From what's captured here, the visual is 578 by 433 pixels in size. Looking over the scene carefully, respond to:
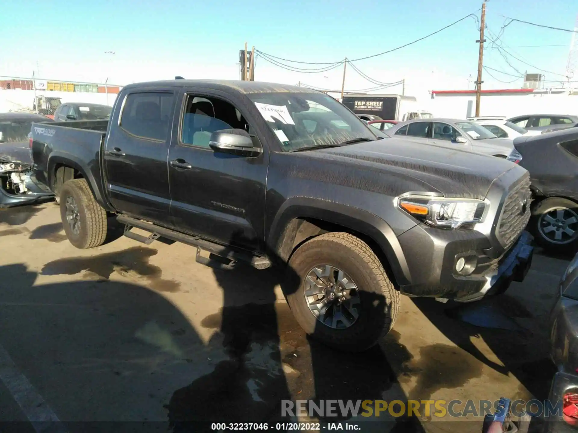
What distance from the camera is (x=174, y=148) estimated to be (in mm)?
3963

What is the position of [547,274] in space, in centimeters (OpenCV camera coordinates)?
(291, 65, 477)

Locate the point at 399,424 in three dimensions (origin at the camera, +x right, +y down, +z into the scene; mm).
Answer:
(677, 1270, 2586)

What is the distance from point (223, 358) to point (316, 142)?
6.23ft

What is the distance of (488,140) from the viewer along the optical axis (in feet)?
32.3

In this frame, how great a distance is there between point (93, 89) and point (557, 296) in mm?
34541

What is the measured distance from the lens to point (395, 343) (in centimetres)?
346

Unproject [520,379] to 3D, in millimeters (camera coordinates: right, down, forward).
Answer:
(1643, 1159, 3002)

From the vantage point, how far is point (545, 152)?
5.21m

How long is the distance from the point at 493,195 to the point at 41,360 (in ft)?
11.1

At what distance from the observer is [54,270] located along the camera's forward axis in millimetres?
4715

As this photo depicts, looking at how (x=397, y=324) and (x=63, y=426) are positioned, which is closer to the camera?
(x=63, y=426)

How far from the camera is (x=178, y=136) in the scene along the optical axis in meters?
3.98

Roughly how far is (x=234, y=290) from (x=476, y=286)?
7.81 feet

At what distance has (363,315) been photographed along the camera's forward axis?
302 centimetres

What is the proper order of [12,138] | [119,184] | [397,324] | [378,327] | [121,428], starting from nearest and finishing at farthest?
[121,428], [378,327], [397,324], [119,184], [12,138]

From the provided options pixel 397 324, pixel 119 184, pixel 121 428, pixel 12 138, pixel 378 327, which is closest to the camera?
pixel 121 428

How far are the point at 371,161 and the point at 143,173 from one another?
7.77ft

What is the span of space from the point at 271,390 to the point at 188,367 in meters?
0.65

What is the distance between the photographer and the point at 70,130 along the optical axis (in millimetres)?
5117

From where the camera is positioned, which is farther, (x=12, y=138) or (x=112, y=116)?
(x=12, y=138)

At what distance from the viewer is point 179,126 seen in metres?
3.99
